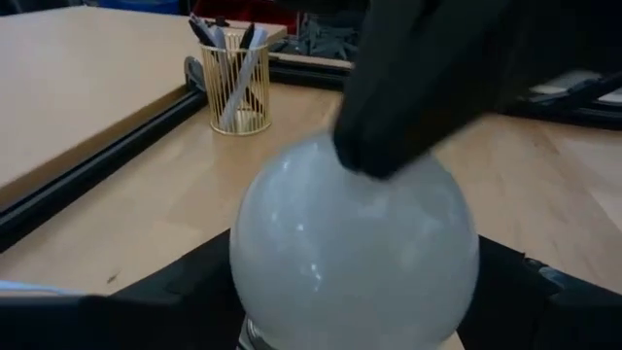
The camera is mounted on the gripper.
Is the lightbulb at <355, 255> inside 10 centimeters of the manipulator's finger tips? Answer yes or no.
yes
